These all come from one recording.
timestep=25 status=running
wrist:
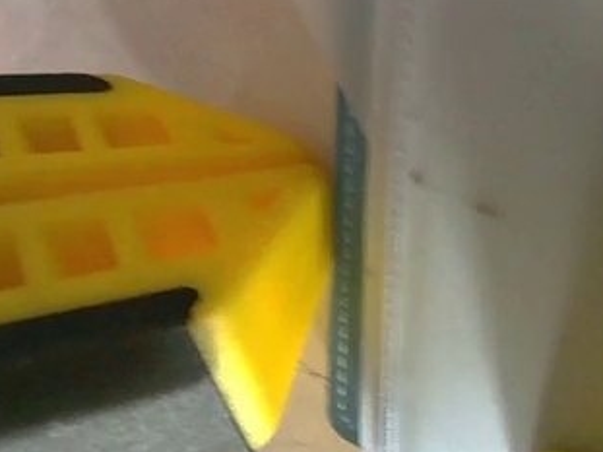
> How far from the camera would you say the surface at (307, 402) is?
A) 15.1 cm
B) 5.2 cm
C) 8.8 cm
A) 15.1 cm
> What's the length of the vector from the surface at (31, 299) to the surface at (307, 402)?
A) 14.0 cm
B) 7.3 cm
B) 7.3 cm
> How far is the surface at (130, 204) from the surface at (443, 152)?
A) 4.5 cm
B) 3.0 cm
A) 4.5 cm
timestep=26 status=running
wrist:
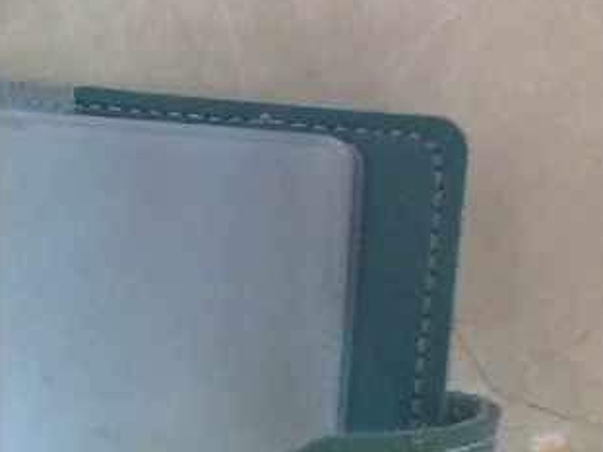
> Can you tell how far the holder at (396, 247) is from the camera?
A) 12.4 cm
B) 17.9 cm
A) 12.4 cm
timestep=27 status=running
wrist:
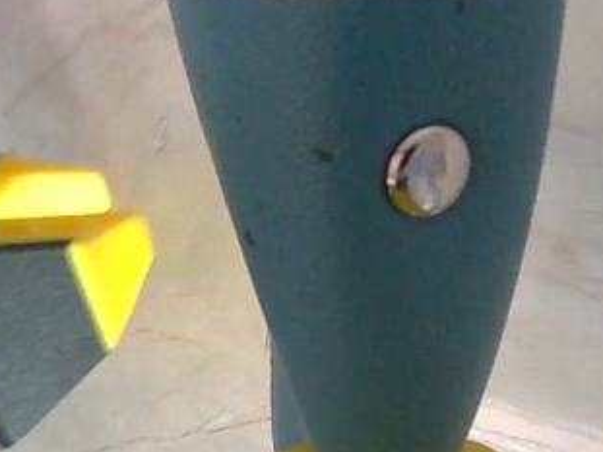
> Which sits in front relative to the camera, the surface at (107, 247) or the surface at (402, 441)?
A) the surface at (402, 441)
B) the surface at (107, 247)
A) the surface at (402, 441)
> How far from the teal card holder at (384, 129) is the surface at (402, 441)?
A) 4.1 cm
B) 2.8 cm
B) 2.8 cm
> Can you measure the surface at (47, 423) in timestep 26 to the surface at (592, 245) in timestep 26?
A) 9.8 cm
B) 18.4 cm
A) 9.8 cm
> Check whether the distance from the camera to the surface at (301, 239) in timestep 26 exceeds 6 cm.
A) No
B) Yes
B) Yes
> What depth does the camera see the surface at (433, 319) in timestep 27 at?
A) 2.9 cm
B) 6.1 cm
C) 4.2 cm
B) 6.1 cm
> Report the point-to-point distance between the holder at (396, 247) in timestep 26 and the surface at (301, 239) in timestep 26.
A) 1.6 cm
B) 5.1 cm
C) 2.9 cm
A) 1.6 cm
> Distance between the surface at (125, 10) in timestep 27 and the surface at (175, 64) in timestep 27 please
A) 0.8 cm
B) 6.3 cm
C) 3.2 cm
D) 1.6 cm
C) 3.2 cm
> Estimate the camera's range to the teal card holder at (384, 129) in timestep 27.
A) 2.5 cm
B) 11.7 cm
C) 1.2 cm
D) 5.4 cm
D) 5.4 cm
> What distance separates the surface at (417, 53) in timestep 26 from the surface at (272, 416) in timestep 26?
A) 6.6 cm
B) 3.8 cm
A) 6.6 cm
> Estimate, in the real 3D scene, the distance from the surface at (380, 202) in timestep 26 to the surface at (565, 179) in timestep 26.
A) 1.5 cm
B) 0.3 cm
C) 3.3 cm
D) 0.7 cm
C) 3.3 cm
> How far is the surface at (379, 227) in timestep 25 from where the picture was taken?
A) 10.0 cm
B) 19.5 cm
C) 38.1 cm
A) 10.0 cm
